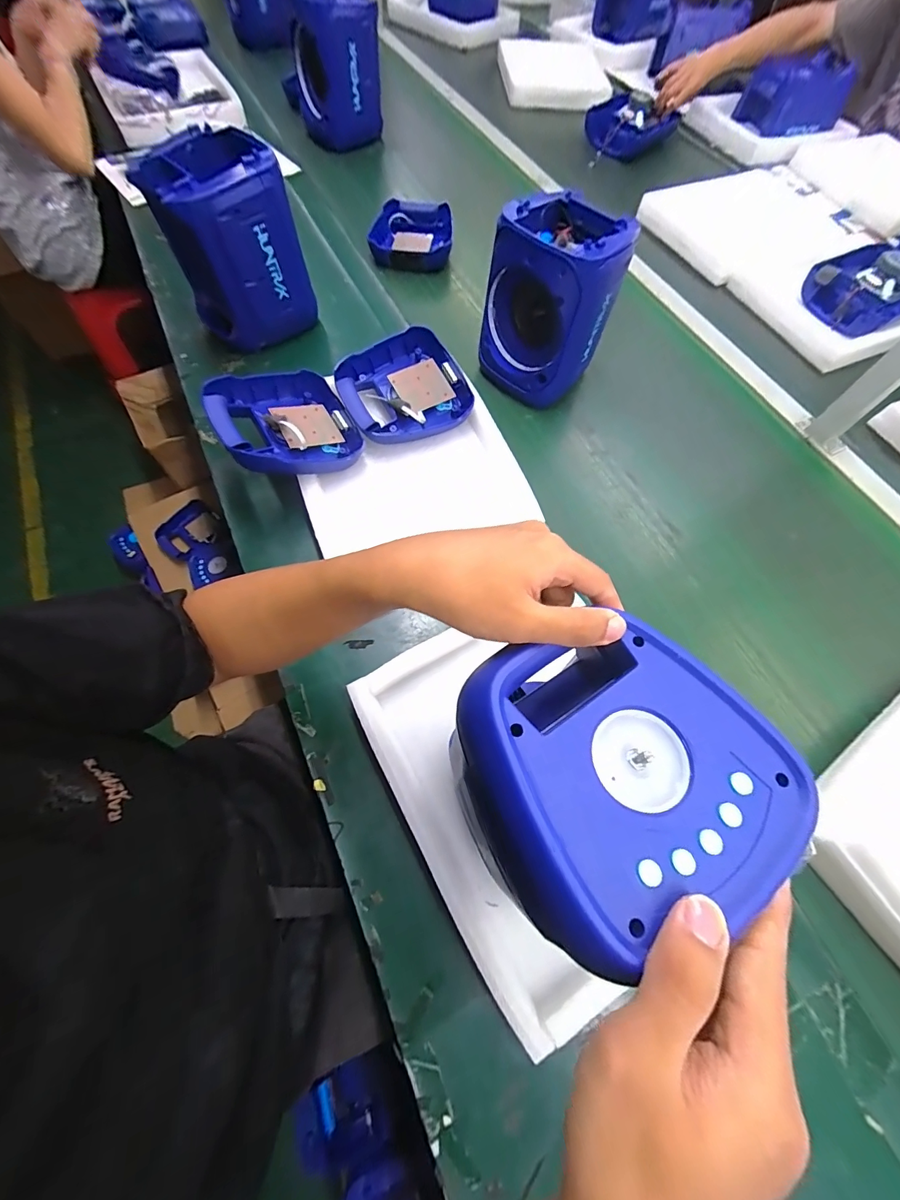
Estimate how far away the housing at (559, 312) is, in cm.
64.0
